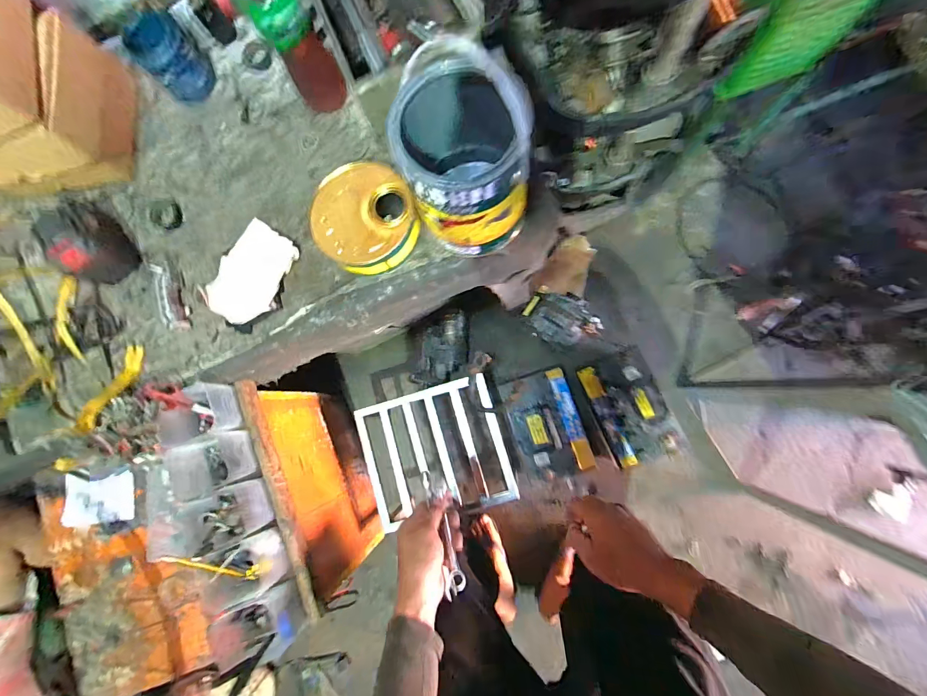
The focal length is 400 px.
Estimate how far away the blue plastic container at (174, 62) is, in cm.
70.1
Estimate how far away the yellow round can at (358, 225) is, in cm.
63.5
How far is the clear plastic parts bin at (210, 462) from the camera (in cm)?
69.8
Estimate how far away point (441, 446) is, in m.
0.951
